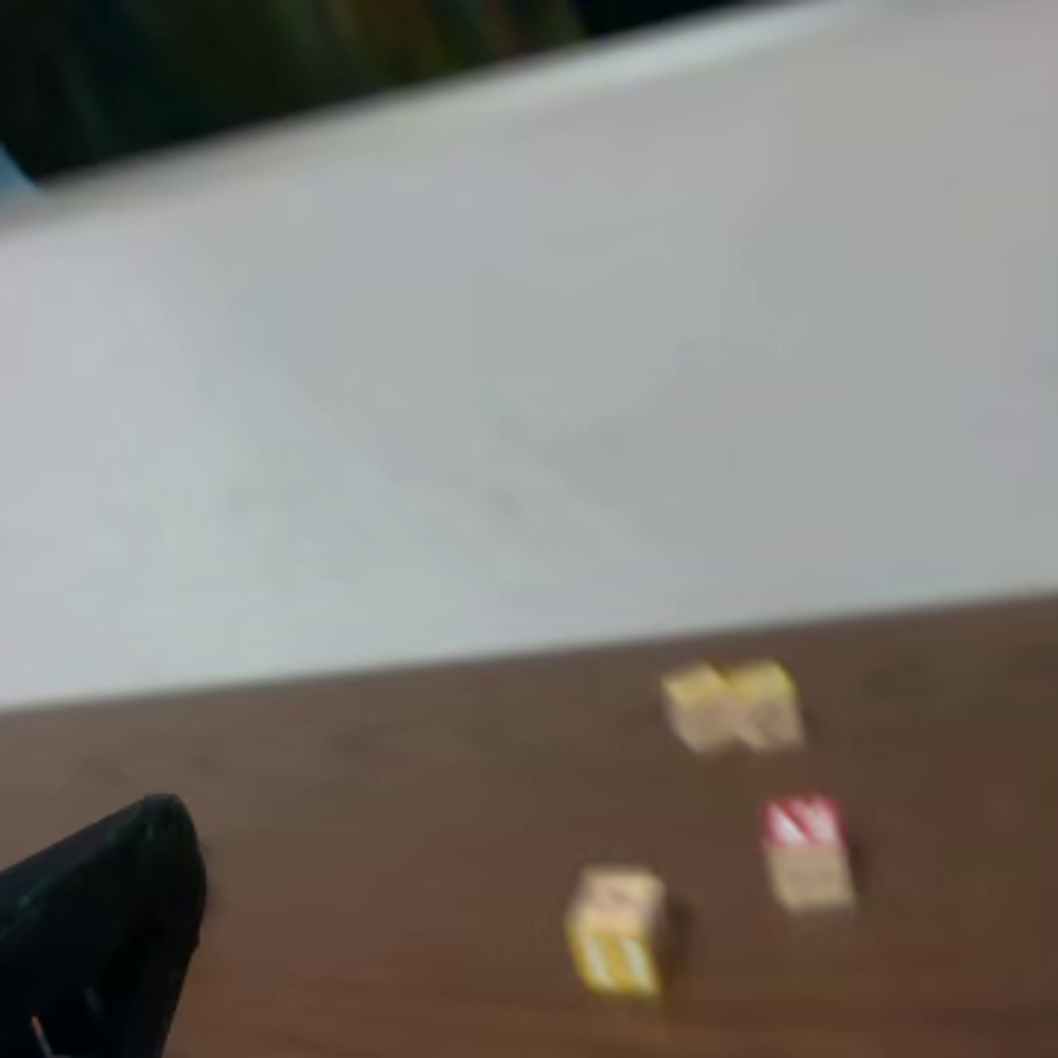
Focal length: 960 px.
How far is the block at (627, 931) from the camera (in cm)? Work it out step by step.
Real size ≈ 3.8 cm
Edge pixels: (568, 931), (665, 931)
Size in the image = 665 − 568 = 97 px
Depth = focal length × real size / size in the image = 960 × 3.8 / 97 = 37.6 cm
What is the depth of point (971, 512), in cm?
59.2
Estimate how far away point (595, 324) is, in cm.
59.1
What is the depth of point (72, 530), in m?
0.708
